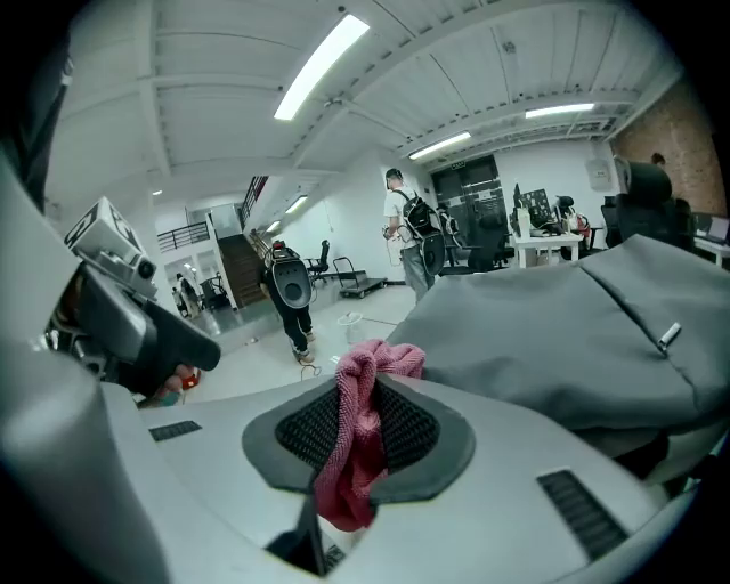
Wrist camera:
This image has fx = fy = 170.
**Question:** Checking: how far is the surface at (368, 149) from my camera right now? [metres] Return JSON.
**Answer:** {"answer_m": 2.94}

**Question:** Length of the straight line joining the surface at (497, 163) and the surface at (497, 197)? [metres] Return JSON.
**Answer:** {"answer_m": 0.91}

**Question:** Which would the camera see as farther away: the surface at (379, 151) or the surface at (361, 249)? Return JSON.
**Answer:** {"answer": "surface at (361, 249)"}

**Question:** The surface at (339, 210) is less than 10 meters from camera, true? Return JSON.
**Answer:** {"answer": true}

**Question:** Quick check: how far is the surface at (379, 151) from the surface at (361, 249)? [metres] Return JSON.
**Answer:** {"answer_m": 2.17}

**Question:** For this image, is the surface at (497, 197) less than 1.6 meters away from the camera? Return JSON.
**Answer:** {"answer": false}

**Question:** I'm wondering how far the surface at (318, 280) is from the surface at (339, 210). [metres] Return JSON.
**Answer:** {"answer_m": 2.05}

